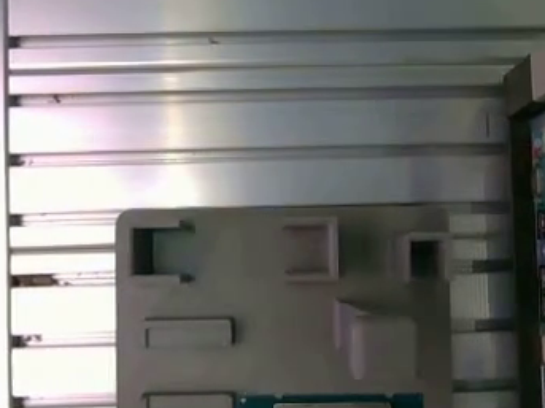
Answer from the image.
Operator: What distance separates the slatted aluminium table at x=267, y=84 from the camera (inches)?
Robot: 16.8 inches
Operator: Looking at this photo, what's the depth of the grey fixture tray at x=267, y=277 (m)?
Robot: 0.407 metres
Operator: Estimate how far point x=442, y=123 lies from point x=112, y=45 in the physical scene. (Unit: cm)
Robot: 22.8 centimetres
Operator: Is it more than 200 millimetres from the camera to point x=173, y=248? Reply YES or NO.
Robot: YES
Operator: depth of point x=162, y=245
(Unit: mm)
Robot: 410 millimetres
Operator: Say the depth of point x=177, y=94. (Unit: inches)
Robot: 16.7 inches
